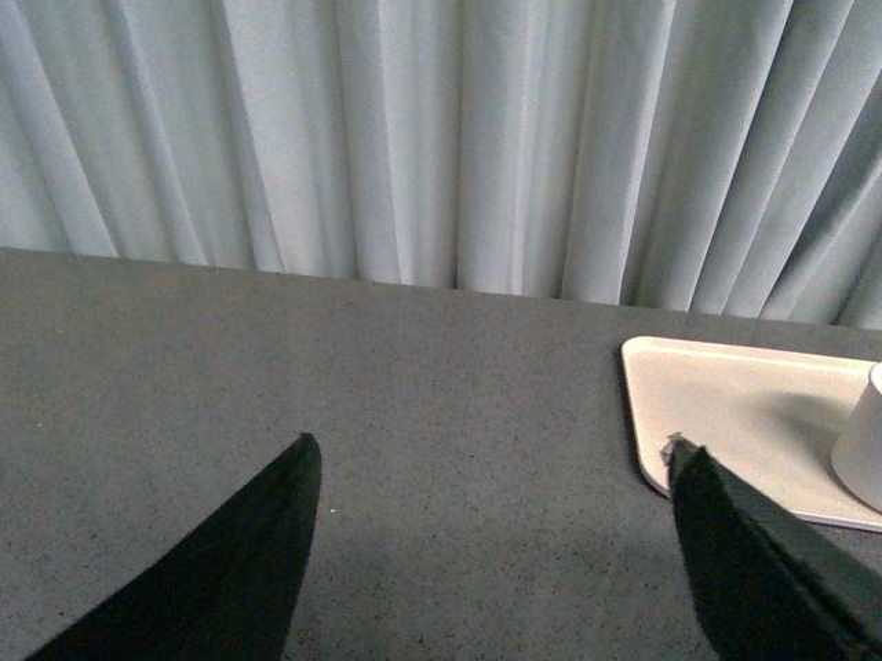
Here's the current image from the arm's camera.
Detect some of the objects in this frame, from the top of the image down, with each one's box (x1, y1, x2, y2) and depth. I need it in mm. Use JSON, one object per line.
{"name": "gray curtain", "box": [0, 0, 882, 328], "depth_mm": 545}
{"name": "beige tray", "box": [622, 337, 882, 532], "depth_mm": 484}
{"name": "white cylinder", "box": [831, 364, 882, 511], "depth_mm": 402}

